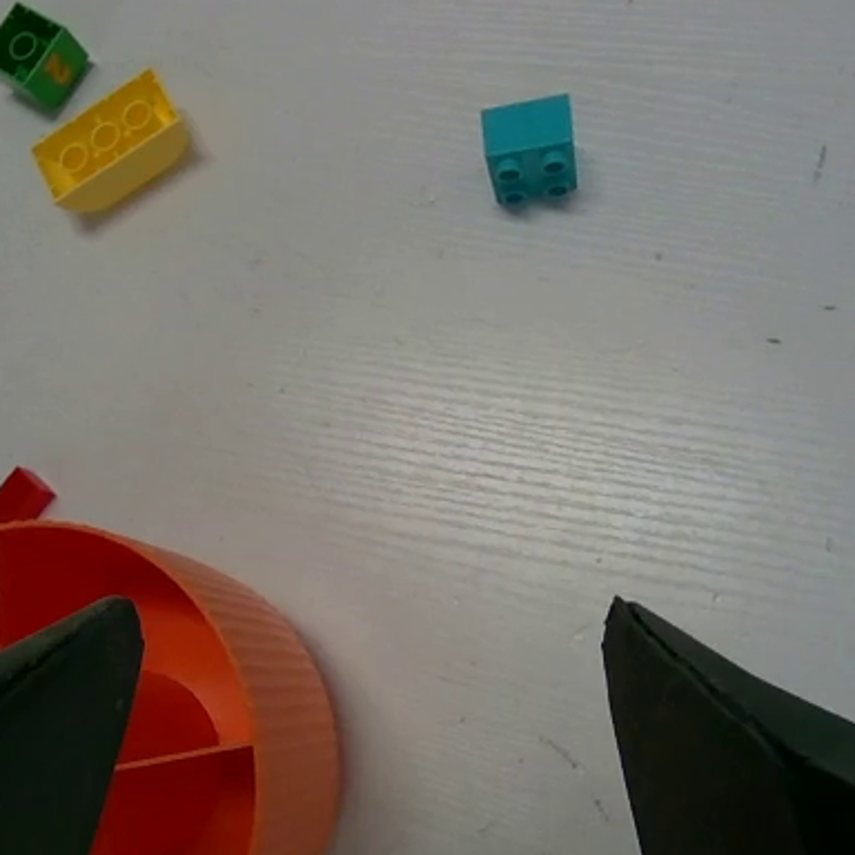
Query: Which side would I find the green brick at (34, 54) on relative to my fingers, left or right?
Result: left
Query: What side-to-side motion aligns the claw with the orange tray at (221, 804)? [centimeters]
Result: left: 5.3 centimeters
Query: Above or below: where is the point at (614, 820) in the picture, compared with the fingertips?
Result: below
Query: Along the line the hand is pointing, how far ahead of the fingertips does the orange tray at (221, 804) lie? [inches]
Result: 0.9 inches
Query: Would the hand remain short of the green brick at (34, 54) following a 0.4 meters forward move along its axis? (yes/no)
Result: no
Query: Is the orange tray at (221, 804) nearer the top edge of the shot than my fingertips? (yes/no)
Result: no
